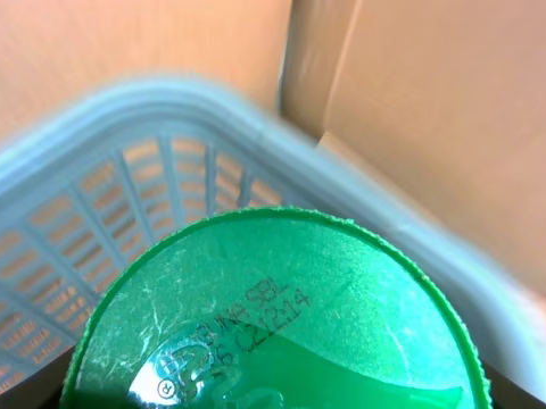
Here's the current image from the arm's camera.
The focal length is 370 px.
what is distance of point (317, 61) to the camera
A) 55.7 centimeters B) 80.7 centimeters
A)
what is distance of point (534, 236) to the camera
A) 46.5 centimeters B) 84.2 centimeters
A)
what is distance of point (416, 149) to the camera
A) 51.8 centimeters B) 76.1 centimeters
A)
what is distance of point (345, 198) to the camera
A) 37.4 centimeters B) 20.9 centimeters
B)
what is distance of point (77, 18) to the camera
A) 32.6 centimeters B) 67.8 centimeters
A)
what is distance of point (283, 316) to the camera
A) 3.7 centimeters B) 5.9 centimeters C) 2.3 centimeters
B)
